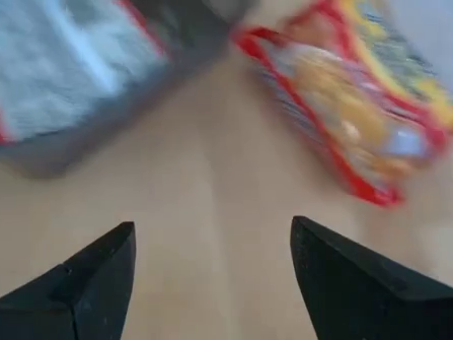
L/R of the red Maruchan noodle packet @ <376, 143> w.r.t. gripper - Right
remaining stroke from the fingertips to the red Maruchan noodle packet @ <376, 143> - 9.7 centimeters
